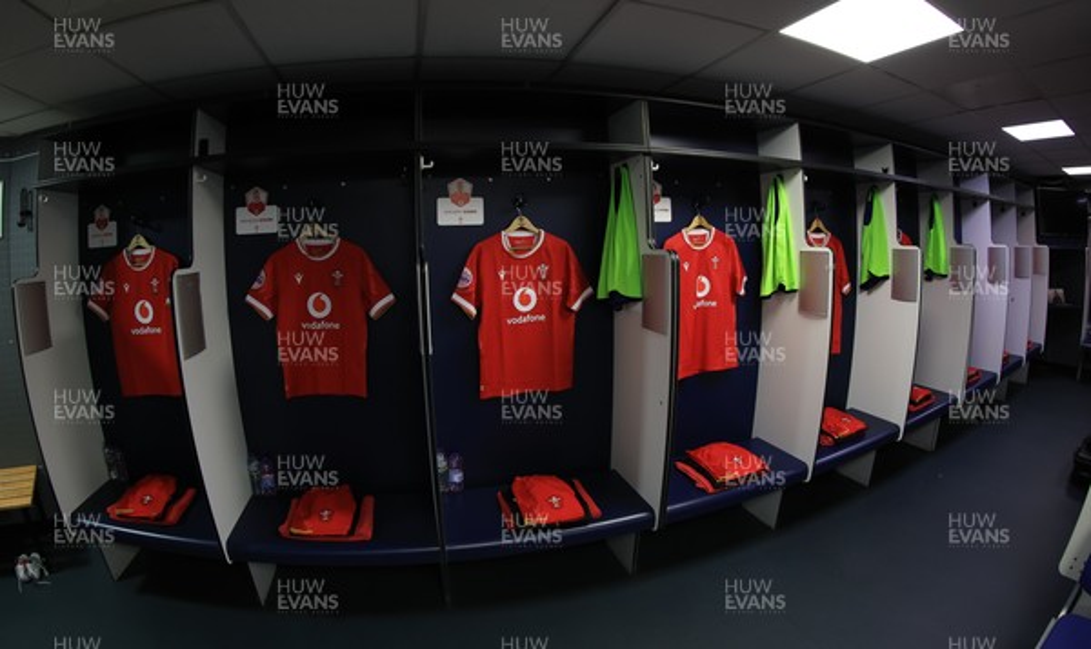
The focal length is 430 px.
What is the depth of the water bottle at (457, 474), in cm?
219.7
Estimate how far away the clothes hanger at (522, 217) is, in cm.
209.3
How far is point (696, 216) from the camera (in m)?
2.363
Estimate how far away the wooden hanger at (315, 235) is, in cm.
202.1
